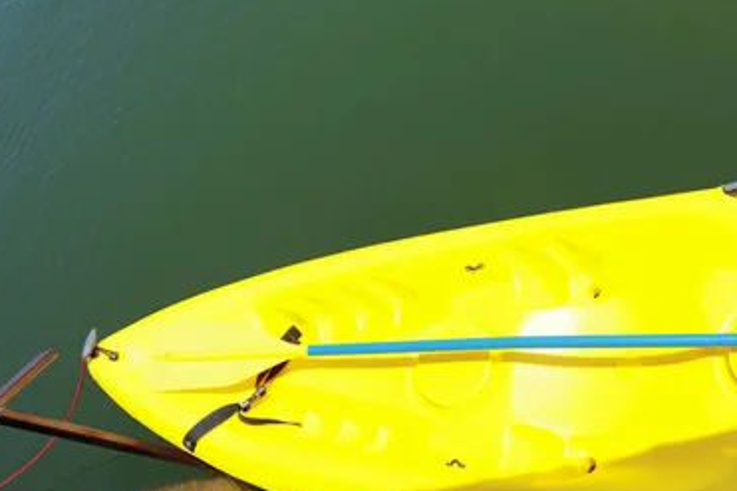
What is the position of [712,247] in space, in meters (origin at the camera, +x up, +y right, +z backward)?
(-0.01, 1.66, -3.57)

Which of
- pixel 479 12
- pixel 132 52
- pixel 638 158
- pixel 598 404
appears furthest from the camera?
pixel 132 52

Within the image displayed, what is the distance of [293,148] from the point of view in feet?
19.2

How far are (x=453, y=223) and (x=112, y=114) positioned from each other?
10.8 feet

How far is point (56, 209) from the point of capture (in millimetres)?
6268

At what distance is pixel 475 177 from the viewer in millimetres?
5169

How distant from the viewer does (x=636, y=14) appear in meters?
5.44

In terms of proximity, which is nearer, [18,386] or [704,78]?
[18,386]

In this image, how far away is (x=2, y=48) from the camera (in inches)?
305

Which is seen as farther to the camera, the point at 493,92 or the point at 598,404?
the point at 493,92

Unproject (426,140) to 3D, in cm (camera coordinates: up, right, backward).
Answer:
(75, 42, -547)

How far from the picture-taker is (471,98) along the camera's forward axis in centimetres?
556

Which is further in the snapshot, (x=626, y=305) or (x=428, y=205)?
(x=428, y=205)

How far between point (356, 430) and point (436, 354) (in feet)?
1.80

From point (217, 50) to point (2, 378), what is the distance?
123 inches

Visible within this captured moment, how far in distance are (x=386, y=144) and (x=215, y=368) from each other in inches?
92.4

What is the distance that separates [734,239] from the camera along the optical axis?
3.51 m

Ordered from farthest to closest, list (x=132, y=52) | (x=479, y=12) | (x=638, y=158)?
(x=132, y=52) > (x=479, y=12) > (x=638, y=158)

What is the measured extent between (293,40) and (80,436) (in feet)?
12.7

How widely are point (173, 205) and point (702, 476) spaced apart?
13.8 ft

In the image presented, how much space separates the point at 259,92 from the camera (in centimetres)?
631

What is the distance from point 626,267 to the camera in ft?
12.2

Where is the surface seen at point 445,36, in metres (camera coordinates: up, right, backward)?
(1.61, 0.61, -5.97)
